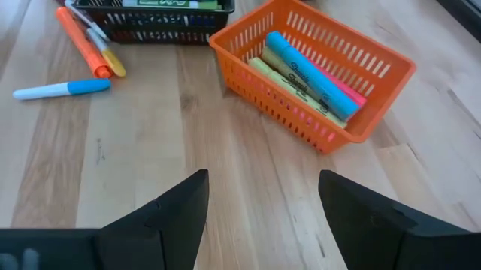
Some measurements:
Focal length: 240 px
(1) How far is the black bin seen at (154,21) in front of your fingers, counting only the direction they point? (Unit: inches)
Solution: about 7.5 in
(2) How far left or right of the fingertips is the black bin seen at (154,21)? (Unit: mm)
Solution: 105 mm to the left
